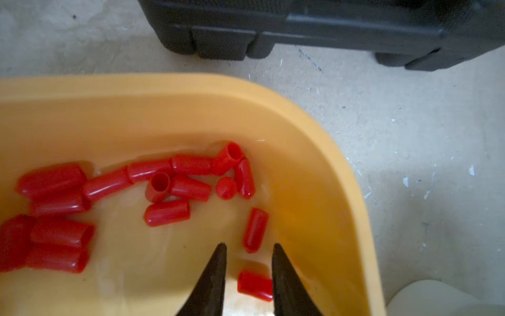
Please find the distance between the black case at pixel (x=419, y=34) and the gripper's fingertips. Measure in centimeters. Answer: 15.5
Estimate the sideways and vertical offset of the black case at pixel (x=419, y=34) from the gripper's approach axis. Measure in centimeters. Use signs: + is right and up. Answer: [10.0, 10.0]
